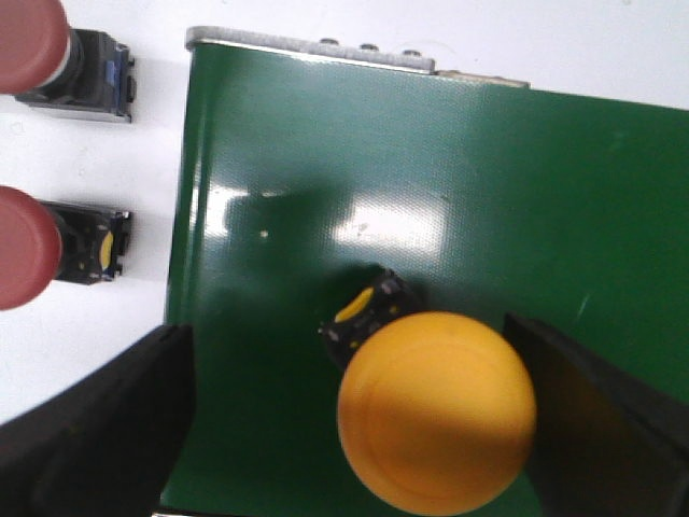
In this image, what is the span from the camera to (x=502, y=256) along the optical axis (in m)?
0.18

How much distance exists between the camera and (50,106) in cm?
20.3

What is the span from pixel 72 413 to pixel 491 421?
74 millimetres

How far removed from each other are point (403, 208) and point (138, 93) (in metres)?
0.14

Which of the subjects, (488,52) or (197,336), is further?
(488,52)

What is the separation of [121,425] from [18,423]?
0.047 ft

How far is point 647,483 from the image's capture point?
7.1cm

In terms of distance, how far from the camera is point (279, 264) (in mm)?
174

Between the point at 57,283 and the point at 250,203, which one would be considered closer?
the point at 250,203

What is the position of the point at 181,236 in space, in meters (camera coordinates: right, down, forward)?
(-0.053, 0.001, 0.172)

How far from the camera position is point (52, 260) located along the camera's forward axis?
16.4cm

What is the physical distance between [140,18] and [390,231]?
0.15 meters

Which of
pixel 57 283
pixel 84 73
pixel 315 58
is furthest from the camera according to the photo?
pixel 57 283

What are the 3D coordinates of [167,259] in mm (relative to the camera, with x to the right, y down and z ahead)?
(-80, 11, 237)

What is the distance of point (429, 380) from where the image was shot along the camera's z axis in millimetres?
105

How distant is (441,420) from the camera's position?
0.10 metres

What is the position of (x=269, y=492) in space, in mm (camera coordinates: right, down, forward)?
(-25, 85, 175)

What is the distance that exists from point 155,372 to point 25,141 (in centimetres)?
18.3

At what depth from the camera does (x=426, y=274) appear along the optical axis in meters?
0.18

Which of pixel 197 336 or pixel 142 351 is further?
pixel 197 336

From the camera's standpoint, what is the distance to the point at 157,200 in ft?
0.77

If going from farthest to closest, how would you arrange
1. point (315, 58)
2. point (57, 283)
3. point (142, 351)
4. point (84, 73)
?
point (57, 283) → point (84, 73) → point (315, 58) → point (142, 351)

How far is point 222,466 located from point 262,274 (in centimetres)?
6.4
